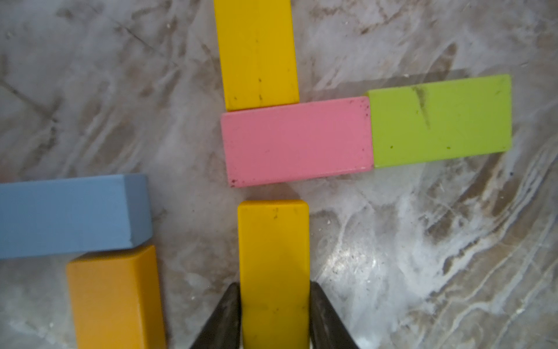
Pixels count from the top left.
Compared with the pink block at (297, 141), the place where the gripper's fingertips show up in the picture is lower.
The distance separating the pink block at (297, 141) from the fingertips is 6.8 cm.
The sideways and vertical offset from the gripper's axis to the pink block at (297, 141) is 0.9 cm to the right and 6.6 cm up.
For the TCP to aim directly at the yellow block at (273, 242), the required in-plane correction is 0.1 cm to the left and 3.1 cm up.
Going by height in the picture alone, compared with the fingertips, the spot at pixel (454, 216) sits higher.
